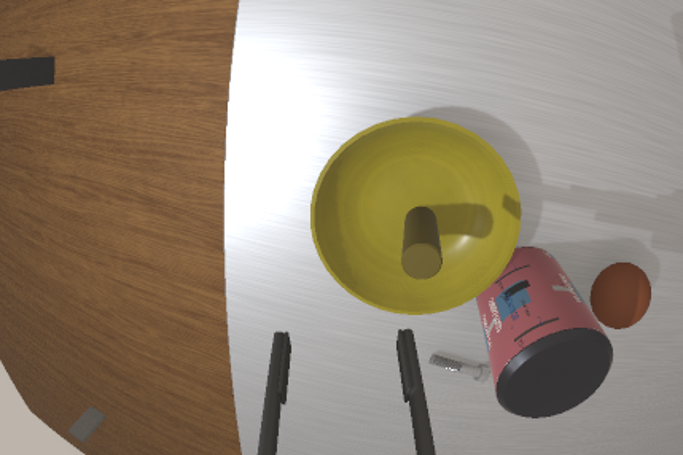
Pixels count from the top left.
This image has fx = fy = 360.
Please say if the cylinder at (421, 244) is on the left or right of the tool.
right

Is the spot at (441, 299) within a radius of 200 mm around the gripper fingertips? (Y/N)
Y

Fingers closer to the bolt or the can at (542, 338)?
can

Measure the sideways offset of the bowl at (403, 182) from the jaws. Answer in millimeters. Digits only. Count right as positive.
+45

